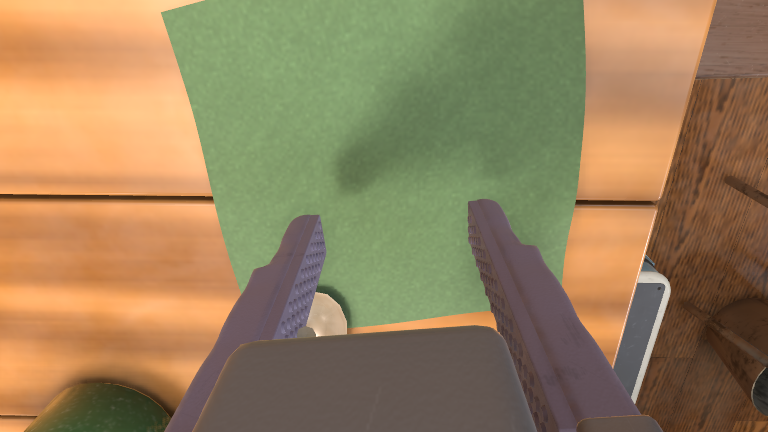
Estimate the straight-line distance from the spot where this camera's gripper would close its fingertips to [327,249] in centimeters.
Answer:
6.6

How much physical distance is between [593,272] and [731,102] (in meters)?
0.98

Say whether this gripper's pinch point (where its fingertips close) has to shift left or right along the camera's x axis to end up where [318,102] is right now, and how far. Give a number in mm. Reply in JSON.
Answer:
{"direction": "left", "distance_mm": 33}

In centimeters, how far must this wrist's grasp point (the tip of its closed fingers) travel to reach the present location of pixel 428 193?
4.8

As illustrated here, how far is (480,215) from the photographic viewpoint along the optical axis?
150 millimetres

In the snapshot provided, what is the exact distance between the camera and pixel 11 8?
0.18 metres

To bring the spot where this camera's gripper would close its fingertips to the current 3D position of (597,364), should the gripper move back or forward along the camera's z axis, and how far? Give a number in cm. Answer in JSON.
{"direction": "back", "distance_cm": 8.5}

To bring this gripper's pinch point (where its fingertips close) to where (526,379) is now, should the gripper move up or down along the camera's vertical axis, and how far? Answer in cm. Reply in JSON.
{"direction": "down", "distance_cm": 3.0}

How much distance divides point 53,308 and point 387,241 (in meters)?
0.19

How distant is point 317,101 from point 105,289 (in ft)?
0.51

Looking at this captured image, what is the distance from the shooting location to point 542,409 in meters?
0.08

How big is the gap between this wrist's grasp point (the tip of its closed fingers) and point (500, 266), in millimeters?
56

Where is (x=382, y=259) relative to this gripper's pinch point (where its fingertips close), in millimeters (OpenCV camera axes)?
(-5, 18, 58)

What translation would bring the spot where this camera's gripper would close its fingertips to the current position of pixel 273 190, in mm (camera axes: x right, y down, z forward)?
(-57, -16, 43)

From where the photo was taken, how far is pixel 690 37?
0.595 feet

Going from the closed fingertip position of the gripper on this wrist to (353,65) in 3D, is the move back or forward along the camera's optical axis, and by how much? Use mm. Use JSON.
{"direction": "forward", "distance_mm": 19}

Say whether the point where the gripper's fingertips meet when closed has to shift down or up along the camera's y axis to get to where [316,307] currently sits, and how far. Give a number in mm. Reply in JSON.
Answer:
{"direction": "down", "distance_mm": 44}

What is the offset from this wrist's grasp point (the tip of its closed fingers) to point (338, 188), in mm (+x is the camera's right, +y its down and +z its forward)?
(-26, -17, 43)

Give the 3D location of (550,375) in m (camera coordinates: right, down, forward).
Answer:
(0.031, 0.030, 0.084)

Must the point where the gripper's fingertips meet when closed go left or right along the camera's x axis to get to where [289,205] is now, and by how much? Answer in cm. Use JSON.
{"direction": "left", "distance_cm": 5.0}
